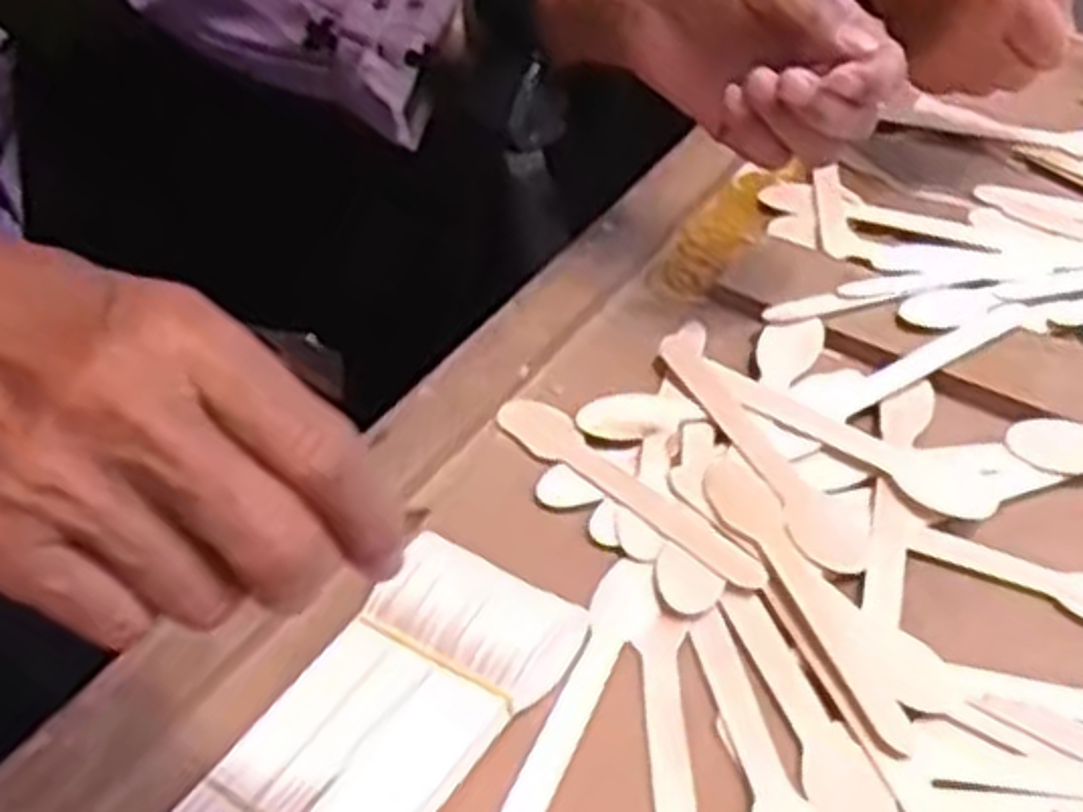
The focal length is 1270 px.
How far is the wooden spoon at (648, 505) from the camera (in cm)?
54.7
